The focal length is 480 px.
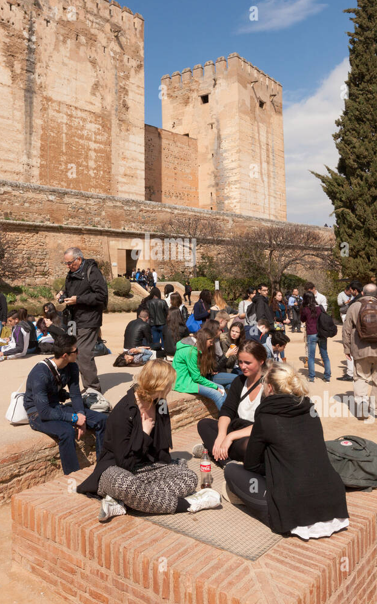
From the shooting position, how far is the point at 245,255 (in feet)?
76.8

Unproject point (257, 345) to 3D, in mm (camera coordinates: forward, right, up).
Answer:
(3693, 520, -328)

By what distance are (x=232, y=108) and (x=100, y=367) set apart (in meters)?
28.0

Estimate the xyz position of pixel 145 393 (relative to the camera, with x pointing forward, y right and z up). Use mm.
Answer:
(3075, -273, -575)

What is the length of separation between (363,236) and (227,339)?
10453 mm

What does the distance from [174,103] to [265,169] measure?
819 cm

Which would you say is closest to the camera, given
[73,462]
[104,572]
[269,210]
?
[104,572]

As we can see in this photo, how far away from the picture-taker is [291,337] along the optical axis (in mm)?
14353

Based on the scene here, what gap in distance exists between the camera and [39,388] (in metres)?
4.18

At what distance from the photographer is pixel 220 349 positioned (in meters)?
6.54

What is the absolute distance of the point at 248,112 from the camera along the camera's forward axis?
107 feet

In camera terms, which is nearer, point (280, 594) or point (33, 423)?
point (280, 594)

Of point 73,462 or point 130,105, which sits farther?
point 130,105

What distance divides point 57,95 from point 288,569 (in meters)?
22.9

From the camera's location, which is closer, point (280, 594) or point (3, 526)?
point (280, 594)

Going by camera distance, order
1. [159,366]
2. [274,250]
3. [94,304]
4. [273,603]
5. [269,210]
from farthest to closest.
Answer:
[269,210] > [274,250] > [94,304] > [159,366] > [273,603]

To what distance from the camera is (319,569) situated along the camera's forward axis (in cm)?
237

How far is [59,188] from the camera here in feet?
61.9

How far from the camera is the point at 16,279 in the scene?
16.3 meters

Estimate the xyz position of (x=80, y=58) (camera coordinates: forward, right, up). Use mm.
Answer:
(22215, -5121, 11626)

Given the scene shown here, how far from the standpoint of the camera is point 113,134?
79.5 feet

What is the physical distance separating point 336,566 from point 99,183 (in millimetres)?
22916

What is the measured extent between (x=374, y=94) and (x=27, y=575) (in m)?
17.4
